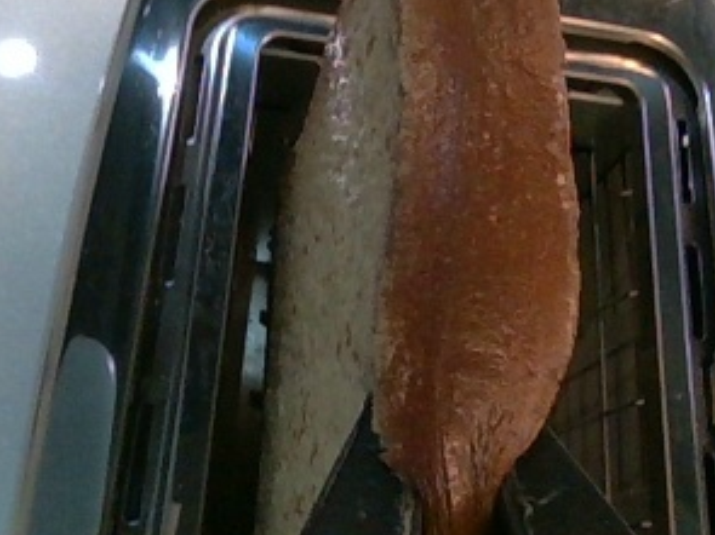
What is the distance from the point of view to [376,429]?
0.08 meters

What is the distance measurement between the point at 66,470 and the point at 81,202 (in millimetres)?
55

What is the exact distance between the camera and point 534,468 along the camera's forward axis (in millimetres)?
81

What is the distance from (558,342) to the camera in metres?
0.09

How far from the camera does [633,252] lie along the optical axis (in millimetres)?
225

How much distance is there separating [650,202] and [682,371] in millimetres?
39

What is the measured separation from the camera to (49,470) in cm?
17.7

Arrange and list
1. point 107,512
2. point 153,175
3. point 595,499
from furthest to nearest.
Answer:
1. point 153,175
2. point 107,512
3. point 595,499

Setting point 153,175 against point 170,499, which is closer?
point 170,499

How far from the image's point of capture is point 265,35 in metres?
0.22

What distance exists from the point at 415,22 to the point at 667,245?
13.6cm

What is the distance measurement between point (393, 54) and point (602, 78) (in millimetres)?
139

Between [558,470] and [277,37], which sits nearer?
[558,470]

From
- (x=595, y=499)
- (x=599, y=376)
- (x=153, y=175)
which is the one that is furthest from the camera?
(x=599, y=376)

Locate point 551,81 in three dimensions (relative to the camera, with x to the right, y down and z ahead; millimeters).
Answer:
(20, -19, 97)

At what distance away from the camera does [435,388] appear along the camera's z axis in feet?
0.27

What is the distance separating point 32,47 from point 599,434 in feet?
1.02

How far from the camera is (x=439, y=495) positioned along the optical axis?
79 mm

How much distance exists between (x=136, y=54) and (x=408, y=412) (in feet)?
0.50

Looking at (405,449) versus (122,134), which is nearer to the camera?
(405,449)

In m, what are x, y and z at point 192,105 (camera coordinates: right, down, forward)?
(-0.036, -0.036, 0.210)

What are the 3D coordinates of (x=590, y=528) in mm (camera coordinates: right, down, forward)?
(18, 20, 75)

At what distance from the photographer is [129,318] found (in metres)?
0.19
